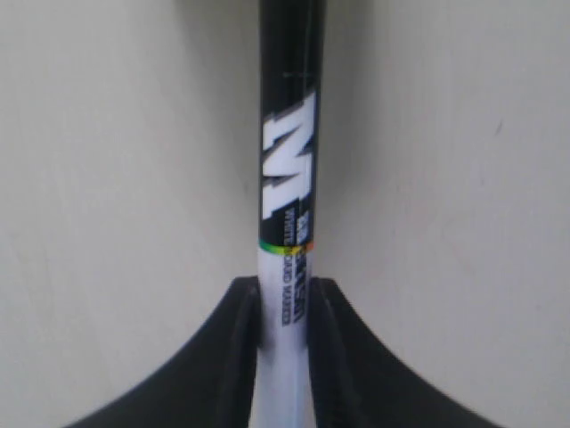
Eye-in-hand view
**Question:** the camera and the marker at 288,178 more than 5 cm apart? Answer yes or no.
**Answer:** yes

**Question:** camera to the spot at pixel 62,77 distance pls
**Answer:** about 13.9 cm

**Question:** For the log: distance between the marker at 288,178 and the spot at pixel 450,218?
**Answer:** about 8.0 cm

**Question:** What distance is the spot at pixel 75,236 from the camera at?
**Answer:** about 16.1 cm

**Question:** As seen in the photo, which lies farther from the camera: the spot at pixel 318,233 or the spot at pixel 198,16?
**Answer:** the spot at pixel 318,233

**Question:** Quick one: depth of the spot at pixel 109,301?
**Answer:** about 17.2 cm

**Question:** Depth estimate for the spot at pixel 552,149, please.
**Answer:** about 14.1 cm

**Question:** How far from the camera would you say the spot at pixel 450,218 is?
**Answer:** about 15.2 cm

